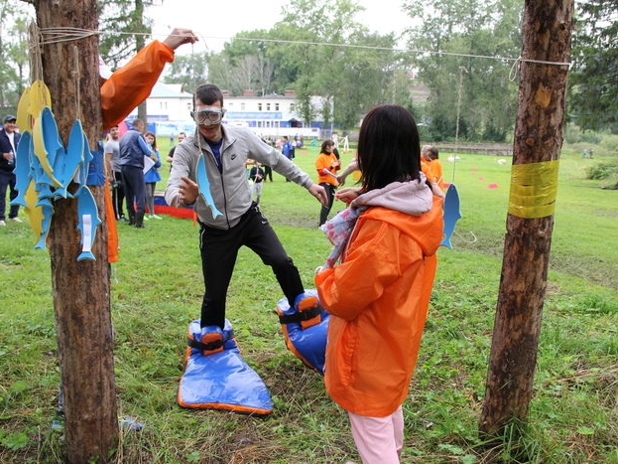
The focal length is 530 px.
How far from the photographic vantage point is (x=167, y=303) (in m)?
5.12

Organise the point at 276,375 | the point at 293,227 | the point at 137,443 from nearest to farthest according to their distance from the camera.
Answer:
the point at 137,443 → the point at 276,375 → the point at 293,227

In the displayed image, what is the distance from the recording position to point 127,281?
5873 mm

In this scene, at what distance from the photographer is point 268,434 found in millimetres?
3032

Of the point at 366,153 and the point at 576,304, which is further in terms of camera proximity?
the point at 576,304

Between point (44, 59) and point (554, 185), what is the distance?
2442mm

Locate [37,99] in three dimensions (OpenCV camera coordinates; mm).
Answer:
(-1156, -562, 2263)

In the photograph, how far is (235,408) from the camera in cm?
324

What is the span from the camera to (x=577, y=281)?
6.70 m

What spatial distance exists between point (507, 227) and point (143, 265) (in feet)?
16.5

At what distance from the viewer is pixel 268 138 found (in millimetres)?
40876

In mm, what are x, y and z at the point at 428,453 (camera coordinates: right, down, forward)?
(635, 1180, 2800)

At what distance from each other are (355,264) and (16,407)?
2.30 meters

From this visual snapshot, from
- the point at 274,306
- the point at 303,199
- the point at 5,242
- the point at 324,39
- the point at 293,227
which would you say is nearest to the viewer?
the point at 274,306

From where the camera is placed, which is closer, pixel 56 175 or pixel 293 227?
pixel 56 175

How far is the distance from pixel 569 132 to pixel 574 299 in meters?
55.8

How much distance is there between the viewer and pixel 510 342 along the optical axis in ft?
9.03

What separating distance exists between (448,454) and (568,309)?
3.06 m

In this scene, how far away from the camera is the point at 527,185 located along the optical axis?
260cm

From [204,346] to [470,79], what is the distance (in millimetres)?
54951

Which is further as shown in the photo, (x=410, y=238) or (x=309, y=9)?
(x=309, y=9)

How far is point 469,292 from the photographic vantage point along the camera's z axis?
573 cm

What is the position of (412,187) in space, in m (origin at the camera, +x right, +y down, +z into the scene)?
(0.42, -0.18, 2.14)
